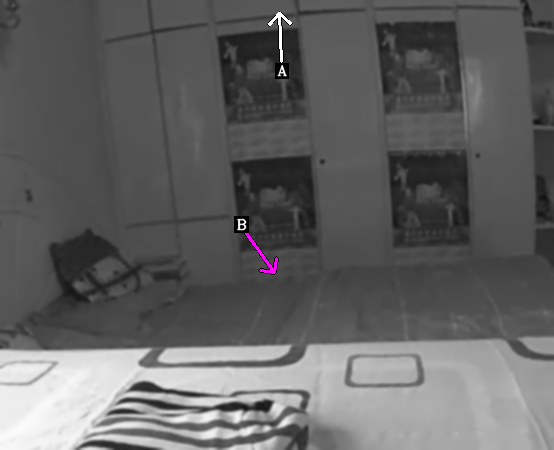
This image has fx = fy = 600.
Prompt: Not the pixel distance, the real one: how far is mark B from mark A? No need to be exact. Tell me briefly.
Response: Taking depth into account, mark B and mark A are 128 centimeters apart.

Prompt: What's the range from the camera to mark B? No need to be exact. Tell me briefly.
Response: The depth of mark B is 300 centimeters.

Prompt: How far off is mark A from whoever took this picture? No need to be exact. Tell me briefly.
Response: The depth of mark A is 281 centimeters.

